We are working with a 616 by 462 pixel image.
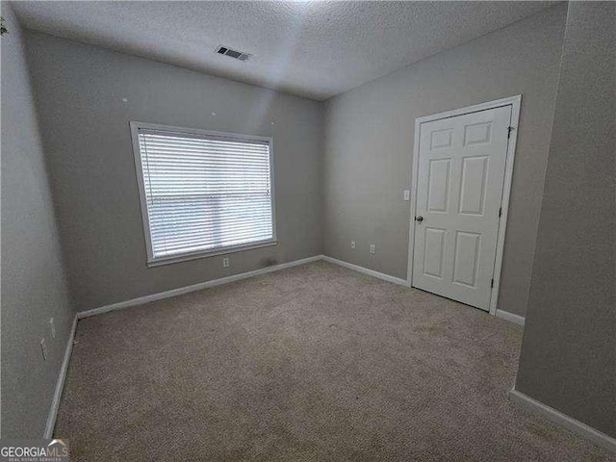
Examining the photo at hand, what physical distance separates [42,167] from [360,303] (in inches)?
125

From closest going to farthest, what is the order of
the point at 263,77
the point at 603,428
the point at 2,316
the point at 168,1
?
1. the point at 2,316
2. the point at 603,428
3. the point at 168,1
4. the point at 263,77

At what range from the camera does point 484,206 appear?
2.60 m

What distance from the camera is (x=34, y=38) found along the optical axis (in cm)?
223

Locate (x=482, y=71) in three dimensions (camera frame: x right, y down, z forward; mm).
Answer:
(1643, -1498, 2471)

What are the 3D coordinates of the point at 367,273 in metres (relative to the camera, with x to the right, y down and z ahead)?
(0.87, 0.63, 3.86)

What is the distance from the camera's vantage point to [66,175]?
247 centimetres

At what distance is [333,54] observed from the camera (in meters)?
2.71

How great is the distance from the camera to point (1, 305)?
3.53 feet

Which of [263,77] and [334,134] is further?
[334,134]

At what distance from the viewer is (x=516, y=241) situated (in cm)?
244

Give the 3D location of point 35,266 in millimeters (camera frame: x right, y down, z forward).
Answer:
(-1659, 214, 1598)

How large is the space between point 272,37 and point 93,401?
10.1 feet

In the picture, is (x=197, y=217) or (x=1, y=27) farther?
(x=197, y=217)

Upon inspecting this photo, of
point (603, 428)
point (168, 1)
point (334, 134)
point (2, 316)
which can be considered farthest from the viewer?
point (334, 134)

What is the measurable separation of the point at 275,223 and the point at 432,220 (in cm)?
215

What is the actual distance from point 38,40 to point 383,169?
3623 mm

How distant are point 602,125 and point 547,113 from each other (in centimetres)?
125

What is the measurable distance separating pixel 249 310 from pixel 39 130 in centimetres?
247

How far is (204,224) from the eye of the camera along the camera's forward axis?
11.0 feet

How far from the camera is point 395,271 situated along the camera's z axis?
3498 mm

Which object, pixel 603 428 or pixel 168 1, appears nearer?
pixel 603 428

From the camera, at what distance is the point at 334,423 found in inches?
57.1
